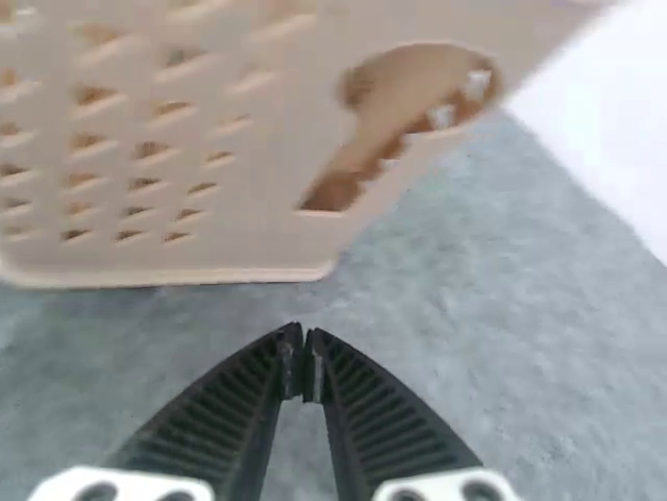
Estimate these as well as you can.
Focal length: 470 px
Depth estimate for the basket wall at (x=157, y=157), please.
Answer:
The depth is 11.8 centimeters.
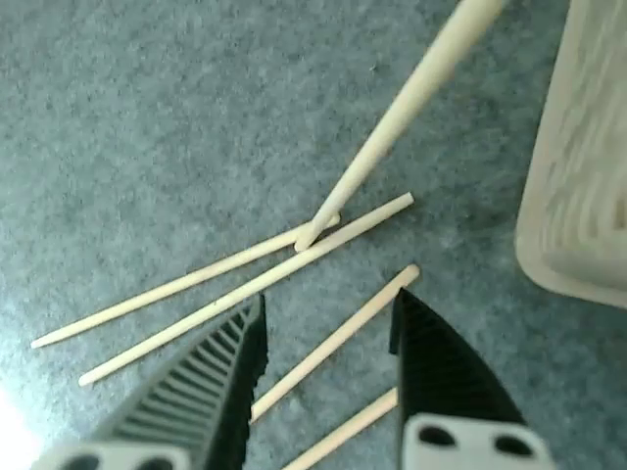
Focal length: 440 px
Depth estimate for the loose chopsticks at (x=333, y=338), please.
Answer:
The depth is 20.1 centimeters.
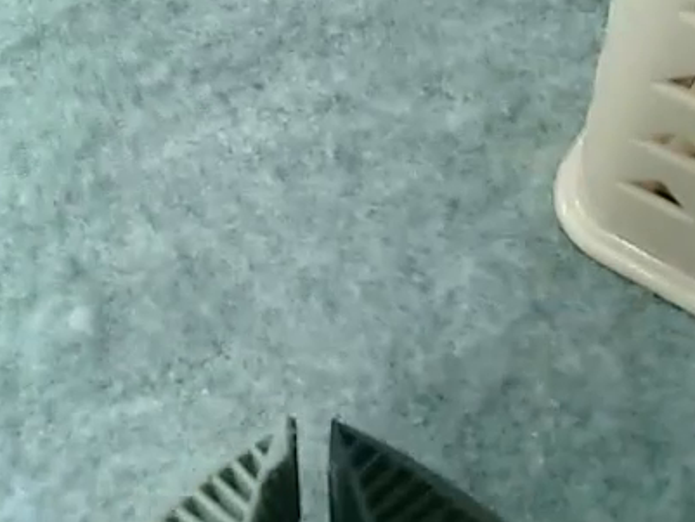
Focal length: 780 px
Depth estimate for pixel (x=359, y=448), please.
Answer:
The depth is 12.2 centimeters.
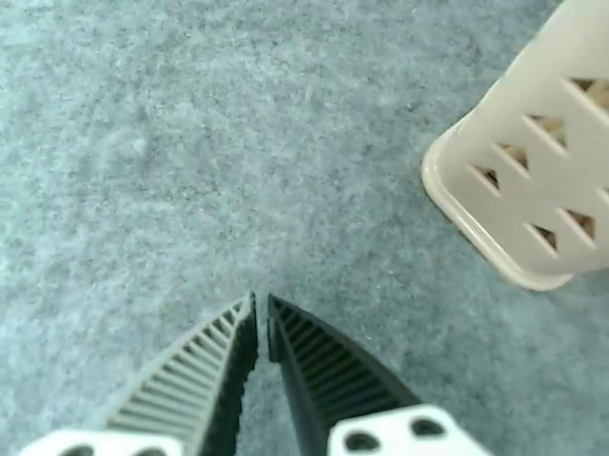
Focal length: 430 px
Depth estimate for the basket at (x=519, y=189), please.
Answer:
The depth is 16.6 centimeters.
